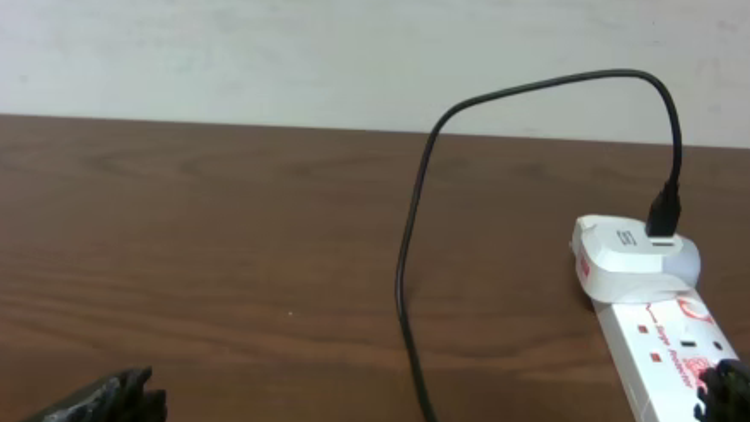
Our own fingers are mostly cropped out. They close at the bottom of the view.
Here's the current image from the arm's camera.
> How far ahead of your fingertips is the socket at pixel (x=668, y=373), counting only the way the gripper faces?
A) 15.7 centimeters B) 25.0 centimeters
A
> What direction, left or right, puts the gripper in line with the socket at pixel (x=668, y=373)?
A) left B) right
B
> I need to line up with the charger at pixel (x=622, y=260). How far sideways?
A) right: 11.9 centimeters B) left: 11.9 centimeters
A
> Robot self-check: advance 50 centimeters in gripper direction; still short of the charger at pixel (x=622, y=260)?
A) No B) Yes
A
